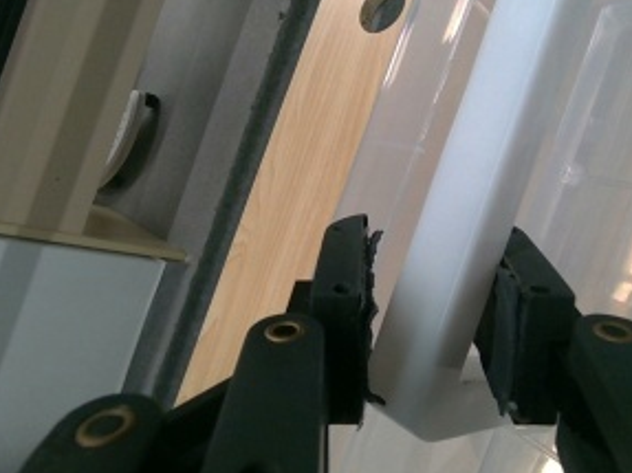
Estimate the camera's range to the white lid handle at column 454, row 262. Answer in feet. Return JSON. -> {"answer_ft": 0.3}
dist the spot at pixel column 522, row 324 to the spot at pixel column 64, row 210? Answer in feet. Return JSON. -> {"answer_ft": 4.6}
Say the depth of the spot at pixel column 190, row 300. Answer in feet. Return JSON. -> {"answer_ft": 5.0}
